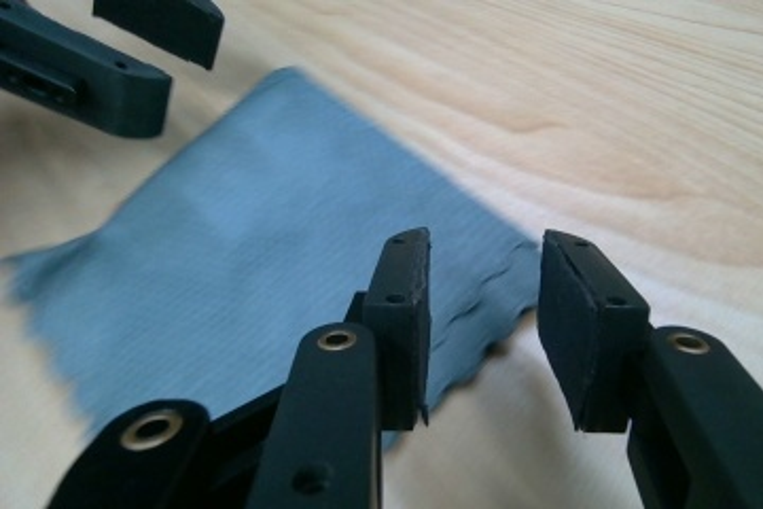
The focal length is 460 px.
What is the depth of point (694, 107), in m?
0.165
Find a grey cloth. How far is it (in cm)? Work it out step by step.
Position in the image: (179, 300)
Endpoints: (94, 422), (440, 176)
Size in pixels = √((440 - 94)² + (422 - 176)²) = 425 px
Actual size ≈ 12.2 cm
Depth = focal length × actual size / size in pixels = 460 × 12.2 / 425 = 13.2 cm
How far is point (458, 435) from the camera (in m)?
0.114
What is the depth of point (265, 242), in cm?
14.6
